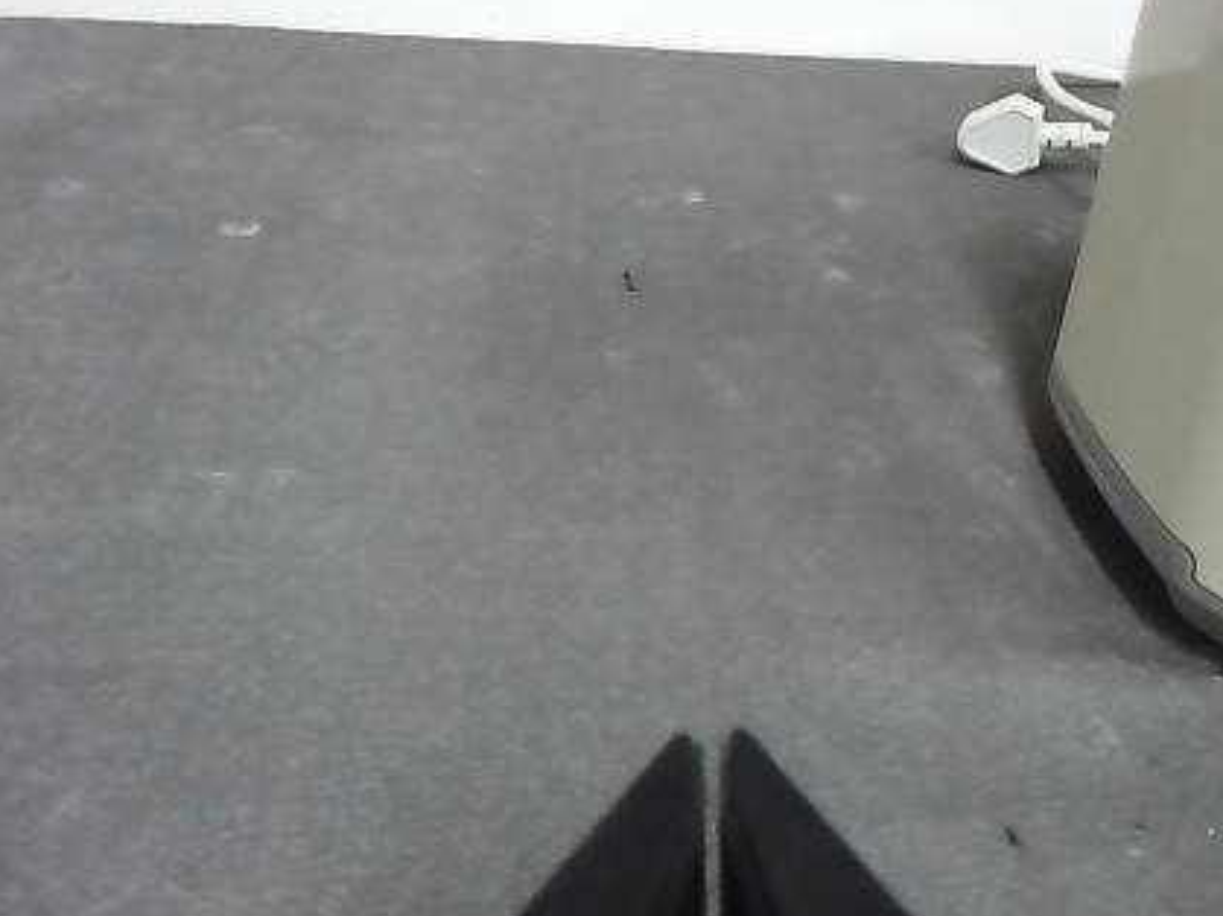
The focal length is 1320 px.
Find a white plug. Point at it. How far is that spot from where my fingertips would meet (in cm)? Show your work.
Where the fingertips would meet: at (724, 768), depth ≈ 12.3 cm
White plug: at (1005, 135), depth ≈ 59.8 cm
Ahead = object depth - fingertip depth = 59.8 - 12.3 = 47.5 cm
Right of the fingertips ≈ 13.0 cm
Down from the fingertips ≈ -17.2 cm
Total distance = √(ahead² + right² + down²) = √(47.5² + 13.0² + (-17.2)²) = 52.2 cm
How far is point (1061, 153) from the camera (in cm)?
60.7
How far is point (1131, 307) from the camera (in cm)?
33.7
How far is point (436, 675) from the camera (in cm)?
30.4
